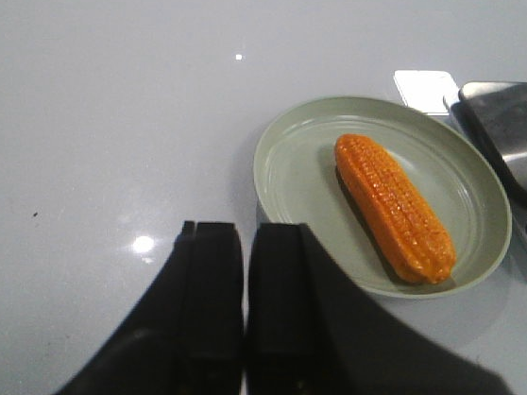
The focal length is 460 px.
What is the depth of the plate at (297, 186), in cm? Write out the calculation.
True span ≈ 19.5 cm
Edges: (278, 116), (493, 270)
Span in the image = √((493 − 278)² + (270 − 116)²) = 264 px
Depth = focal length × true span ÷ span in the image = 460 × 19.5 ÷ 264 = 34.0 cm
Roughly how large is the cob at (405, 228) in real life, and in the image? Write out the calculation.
True span ≈ 13.2 cm
Edges: (343, 135), (440, 280)
Span in the image = √((440 − 343)² + (280 − 135)²) = 174 px
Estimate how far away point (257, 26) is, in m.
0.546
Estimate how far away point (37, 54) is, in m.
0.475
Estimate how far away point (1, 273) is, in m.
0.313
